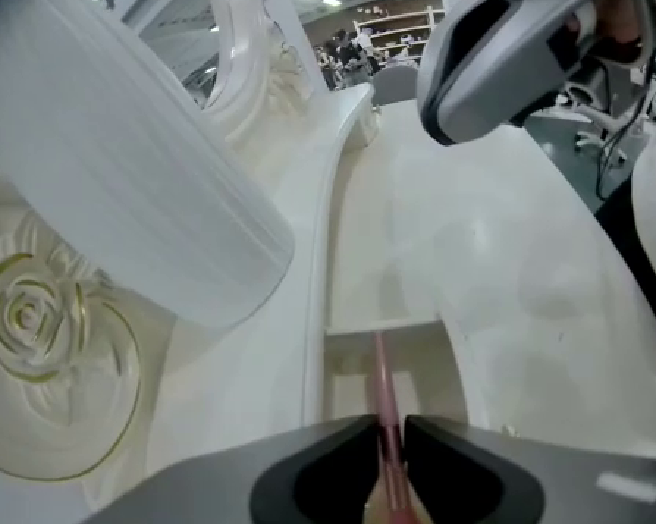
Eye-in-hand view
The point at 314,143 — depth? No need to be exact. Answer in a sentence.
Measured from the camera, the point at 314,143 is 0.29 m away.

Report the depth value at the point at 209,332. No need to be exact. Answer in a sentence.
The photo places the point at 209,332 at a depth of 0.14 m.

depth of the point at 455,441
No need to be exact. Answer in a sentence.
In camera coordinates, the point at 455,441 has a depth of 0.05 m.

What distance separates the point at 281,310 from the point at 455,441? No need to be exact. Answer in a sentence.
Going straight from the point at 281,310 to the point at 455,441 covers 0.11 m.

